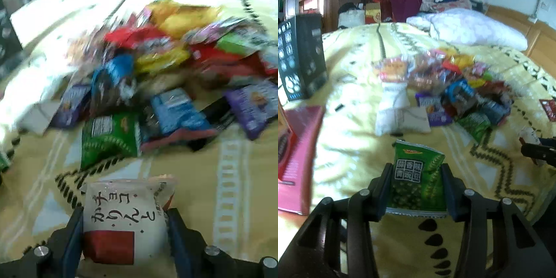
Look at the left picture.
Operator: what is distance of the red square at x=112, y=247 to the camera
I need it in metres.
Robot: 0.089
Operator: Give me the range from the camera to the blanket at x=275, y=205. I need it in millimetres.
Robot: 120
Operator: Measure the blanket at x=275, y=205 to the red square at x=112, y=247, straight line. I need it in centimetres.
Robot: 12.0
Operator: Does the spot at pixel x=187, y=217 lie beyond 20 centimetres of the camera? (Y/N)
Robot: N
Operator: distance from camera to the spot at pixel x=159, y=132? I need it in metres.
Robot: 0.152
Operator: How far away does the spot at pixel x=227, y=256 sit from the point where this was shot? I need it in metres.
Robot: 0.067
